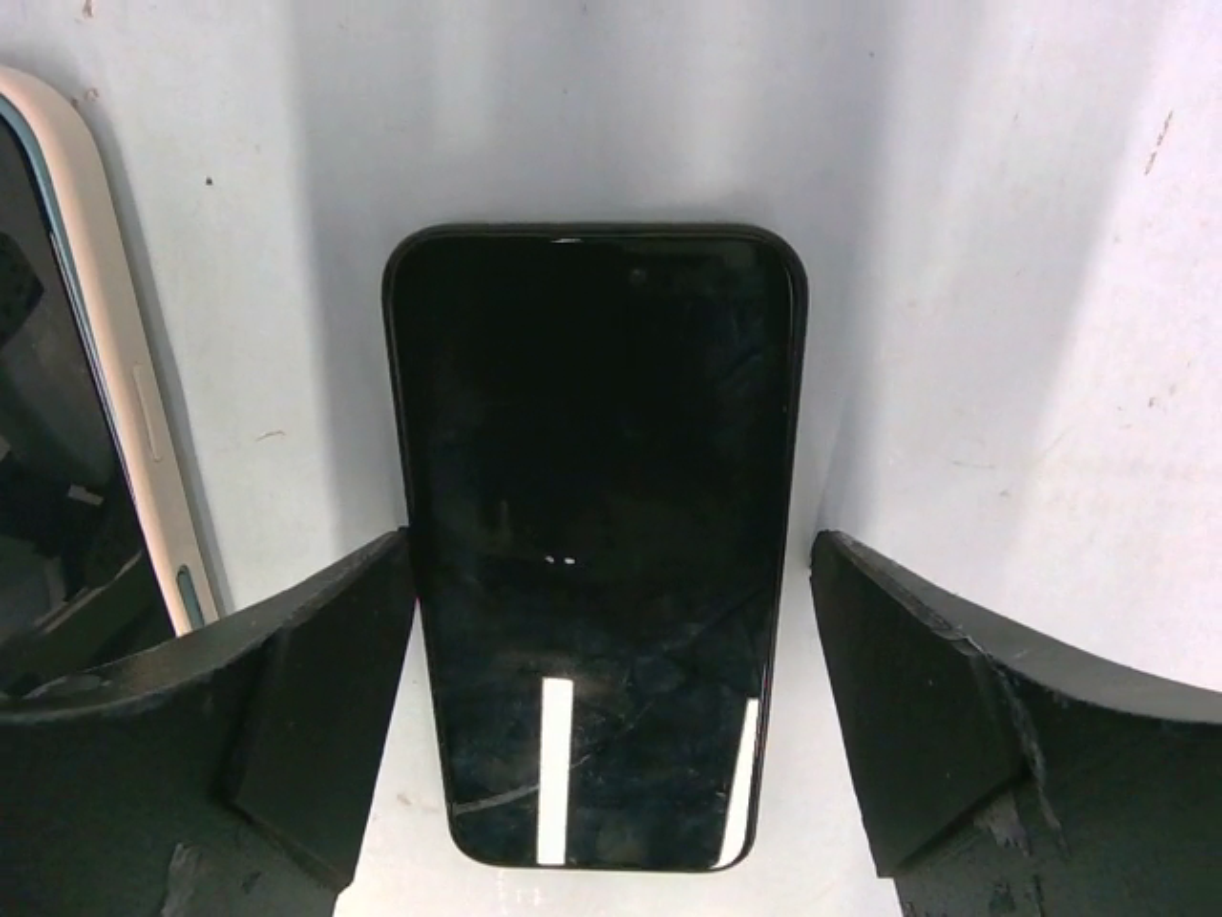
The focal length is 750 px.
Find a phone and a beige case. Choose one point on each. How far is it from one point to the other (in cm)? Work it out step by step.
Phone: at (596, 377), depth ≈ 13.1 cm
Beige case: at (65, 142), depth ≈ 11.8 cm
Offset in the image plane ≈ 9.2 cm
Depth offset = 13.1 − 11.8 = 1.3 cm
Straight-line distance = √(offset in the image plane² + depth offset²) = √(9.2² + 1.3²) = 9.3 cm
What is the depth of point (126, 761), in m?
0.063
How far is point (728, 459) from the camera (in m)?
0.137
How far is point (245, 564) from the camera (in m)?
0.156
